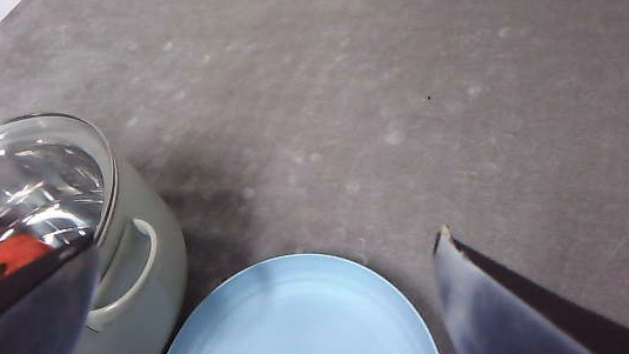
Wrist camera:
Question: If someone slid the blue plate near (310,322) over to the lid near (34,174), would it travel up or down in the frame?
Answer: Up.

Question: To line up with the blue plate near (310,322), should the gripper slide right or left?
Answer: Right.

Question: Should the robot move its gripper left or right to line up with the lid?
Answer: Left.

